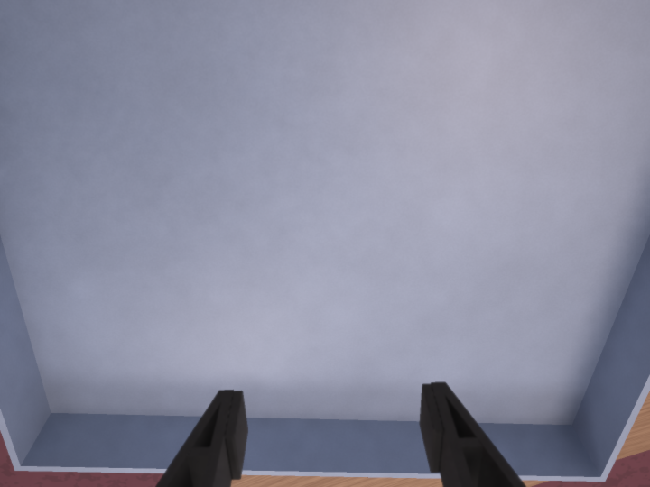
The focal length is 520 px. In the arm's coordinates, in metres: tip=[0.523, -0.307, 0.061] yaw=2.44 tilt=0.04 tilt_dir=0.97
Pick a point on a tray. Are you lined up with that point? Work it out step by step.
Tray: at (323, 229)
Where the gripper would land: (324, 207)
Offset right in the picture ≈ 0.000 m
Offset up in the picture ≈ -0.011 m
Picture right, in the arm's axes = (cos(yaw), sin(yaw)) = (cos(2.44), sin(2.44)) = (-0.764, 0.645)
Picture up, in the arm's axes = (-sin(yaw), cos(yaw)) = (-0.645, -0.764)
Move = offset right * picture right + offset up * picture up = 0.000 * (-0.764, 0.645) + (-0.011) * (-0.645, -0.764) = (0.007, 0.008) m
New position = tip + move = (0.523, -0.307) + (0.007, 0.008) = (0.530, -0.299) m
Length of the move = sqrt(0.007^2 + 0.008^2) = 0.011 m
Lined up (within 0.02 m)? 0.011 < 0.02, so yes
